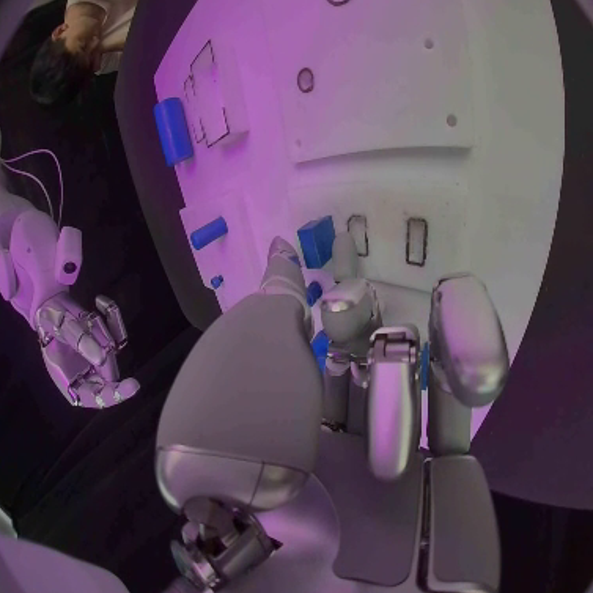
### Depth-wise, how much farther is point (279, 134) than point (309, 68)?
1.6 in

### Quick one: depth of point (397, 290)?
5.5 in

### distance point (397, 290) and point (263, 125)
5.6 in

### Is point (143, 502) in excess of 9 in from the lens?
yes

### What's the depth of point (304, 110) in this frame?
4.7 in

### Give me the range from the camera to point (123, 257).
26.0 in

